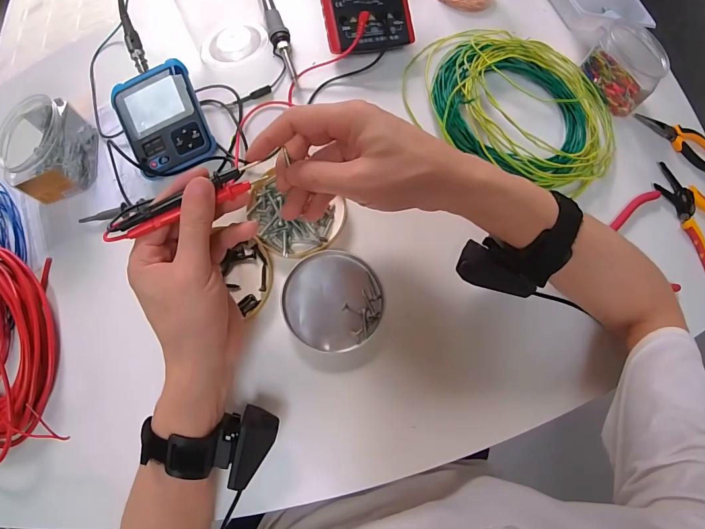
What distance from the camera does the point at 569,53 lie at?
412 mm

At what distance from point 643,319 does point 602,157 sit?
0.190 meters

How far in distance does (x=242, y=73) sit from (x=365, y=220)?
210 millimetres

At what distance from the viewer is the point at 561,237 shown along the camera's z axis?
0.262 metres

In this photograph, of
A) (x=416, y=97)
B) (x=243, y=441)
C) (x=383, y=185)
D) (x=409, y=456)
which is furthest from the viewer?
(x=416, y=97)

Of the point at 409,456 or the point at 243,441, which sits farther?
the point at 409,456

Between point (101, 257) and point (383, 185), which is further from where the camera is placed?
point (101, 257)

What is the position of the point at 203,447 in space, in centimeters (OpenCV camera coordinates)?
(-10.0, 12.4, 24.4)

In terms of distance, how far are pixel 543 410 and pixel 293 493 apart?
9.24 inches

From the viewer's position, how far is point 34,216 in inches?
13.79

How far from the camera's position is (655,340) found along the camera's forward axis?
241 mm

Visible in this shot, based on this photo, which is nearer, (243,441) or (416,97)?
(243,441)

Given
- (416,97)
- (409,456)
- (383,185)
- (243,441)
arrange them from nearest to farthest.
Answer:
(383,185) < (243,441) < (409,456) < (416,97)

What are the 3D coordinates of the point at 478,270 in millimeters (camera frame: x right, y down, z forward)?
(99, 5, 309)

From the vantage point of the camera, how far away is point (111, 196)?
35.2cm

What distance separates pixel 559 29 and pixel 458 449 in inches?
20.32

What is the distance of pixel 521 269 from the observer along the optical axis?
29.1 cm

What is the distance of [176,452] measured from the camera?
0.235m

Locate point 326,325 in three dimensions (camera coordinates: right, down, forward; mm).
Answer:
(-22, 51, 335)

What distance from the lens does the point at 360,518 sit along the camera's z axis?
1.165 ft

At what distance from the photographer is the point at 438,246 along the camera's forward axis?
1.157ft

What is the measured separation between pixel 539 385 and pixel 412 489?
0.164m

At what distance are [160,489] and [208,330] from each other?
5.01 inches
